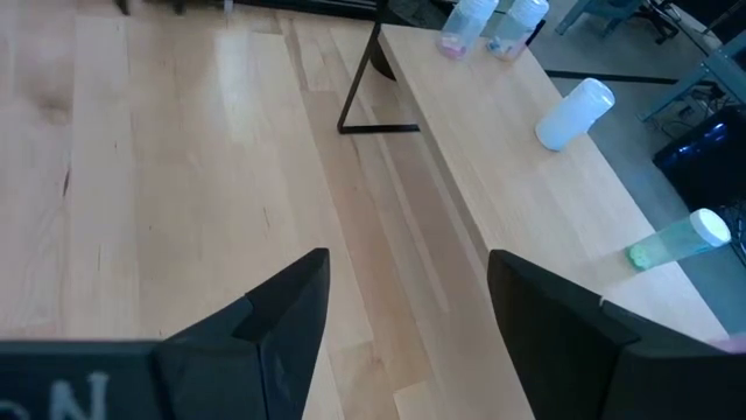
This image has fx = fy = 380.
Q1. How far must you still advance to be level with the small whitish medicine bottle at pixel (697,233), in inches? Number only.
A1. 5.7

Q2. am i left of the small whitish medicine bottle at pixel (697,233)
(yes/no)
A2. Yes

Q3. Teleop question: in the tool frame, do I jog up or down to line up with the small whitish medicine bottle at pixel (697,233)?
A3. down

